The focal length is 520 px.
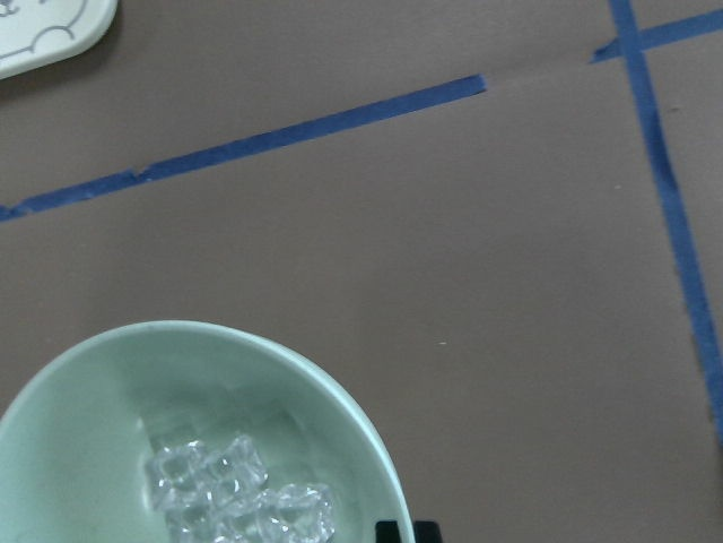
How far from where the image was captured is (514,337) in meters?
0.258

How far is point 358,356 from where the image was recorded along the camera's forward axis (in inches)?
10.59

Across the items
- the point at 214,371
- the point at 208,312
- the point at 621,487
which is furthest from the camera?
the point at 208,312

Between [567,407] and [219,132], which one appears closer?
[567,407]

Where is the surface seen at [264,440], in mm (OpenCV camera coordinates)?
(-36, 62, 191)

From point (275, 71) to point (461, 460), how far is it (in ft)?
0.740

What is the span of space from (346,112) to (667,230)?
170 millimetres

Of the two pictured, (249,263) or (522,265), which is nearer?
(522,265)

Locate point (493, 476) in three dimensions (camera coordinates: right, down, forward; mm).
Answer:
(64, 101, 256)

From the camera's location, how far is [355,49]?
279 millimetres

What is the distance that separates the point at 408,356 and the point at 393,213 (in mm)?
74

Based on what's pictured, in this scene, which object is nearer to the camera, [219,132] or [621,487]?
[621,487]

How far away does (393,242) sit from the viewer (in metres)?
0.270

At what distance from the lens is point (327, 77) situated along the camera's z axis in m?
0.280

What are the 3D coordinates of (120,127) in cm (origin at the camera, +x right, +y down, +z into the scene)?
(-13.7, -8.1, 29.5)

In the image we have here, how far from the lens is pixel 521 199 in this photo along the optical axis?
0.262 metres

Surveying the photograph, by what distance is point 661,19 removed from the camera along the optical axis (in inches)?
10.09

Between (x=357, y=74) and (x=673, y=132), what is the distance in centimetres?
16.0

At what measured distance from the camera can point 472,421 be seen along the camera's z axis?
25.9cm

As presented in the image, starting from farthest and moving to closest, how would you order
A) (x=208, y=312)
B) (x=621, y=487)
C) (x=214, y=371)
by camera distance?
(x=208, y=312) → (x=621, y=487) → (x=214, y=371)

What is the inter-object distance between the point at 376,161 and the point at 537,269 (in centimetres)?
9.8

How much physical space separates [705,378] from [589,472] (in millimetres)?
70

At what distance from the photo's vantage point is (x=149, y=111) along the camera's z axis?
293 millimetres
